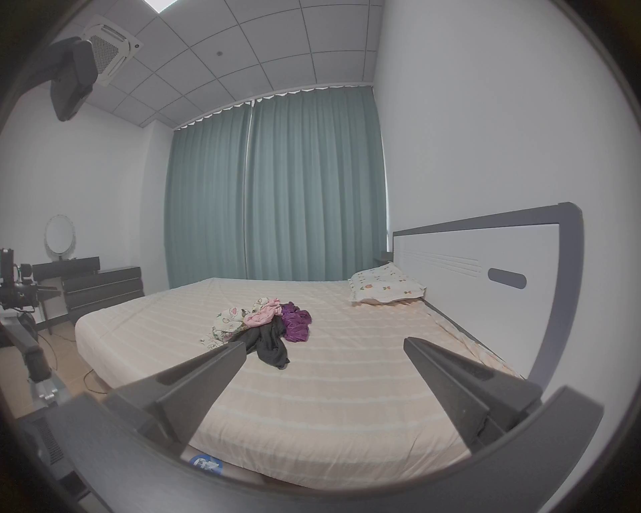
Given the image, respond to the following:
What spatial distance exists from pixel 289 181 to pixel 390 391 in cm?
208.7

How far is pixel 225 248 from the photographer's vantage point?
2133 mm

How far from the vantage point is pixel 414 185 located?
1.042m

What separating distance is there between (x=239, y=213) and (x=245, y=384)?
2.075 meters

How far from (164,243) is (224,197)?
4.713ft

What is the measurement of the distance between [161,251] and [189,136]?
1.941 metres

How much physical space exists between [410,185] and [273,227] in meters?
1.521

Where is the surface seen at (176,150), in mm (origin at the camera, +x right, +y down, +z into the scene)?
(-2429, -1788, 2086)

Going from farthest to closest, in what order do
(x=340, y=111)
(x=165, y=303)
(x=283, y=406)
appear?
(x=340, y=111) → (x=165, y=303) → (x=283, y=406)

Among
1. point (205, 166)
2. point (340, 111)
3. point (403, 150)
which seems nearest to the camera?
point (403, 150)

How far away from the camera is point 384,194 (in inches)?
72.17

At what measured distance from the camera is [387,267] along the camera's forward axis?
143.1 centimetres

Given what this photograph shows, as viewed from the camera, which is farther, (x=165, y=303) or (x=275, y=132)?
(x=275, y=132)

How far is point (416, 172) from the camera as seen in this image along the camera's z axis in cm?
98.2

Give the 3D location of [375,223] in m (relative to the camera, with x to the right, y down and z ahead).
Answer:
(0.628, -0.383, 1.896)

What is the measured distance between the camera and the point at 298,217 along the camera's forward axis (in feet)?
6.477

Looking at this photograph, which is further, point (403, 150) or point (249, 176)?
point (249, 176)

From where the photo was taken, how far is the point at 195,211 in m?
2.140

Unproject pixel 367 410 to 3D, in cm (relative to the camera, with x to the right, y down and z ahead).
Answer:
(10.6, 34.1, 29.8)

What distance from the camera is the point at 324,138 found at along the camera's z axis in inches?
72.50

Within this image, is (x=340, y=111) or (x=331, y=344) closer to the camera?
(x=331, y=344)

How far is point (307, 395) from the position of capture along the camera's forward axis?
0.357 metres

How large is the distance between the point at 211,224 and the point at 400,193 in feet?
7.620
